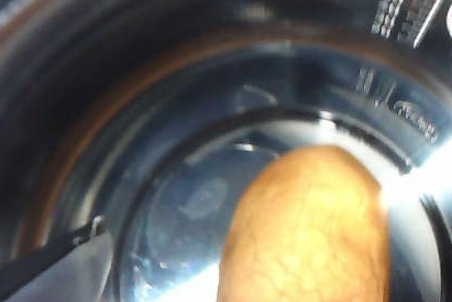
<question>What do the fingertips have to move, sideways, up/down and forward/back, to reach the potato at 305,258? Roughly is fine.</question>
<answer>5 millimetres right; 4 millimetres down; 6 millimetres back</answer>
